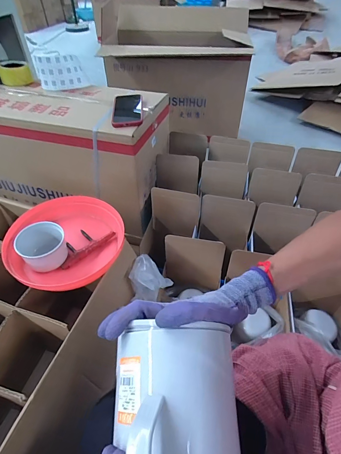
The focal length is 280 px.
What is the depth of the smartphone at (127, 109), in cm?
77.6
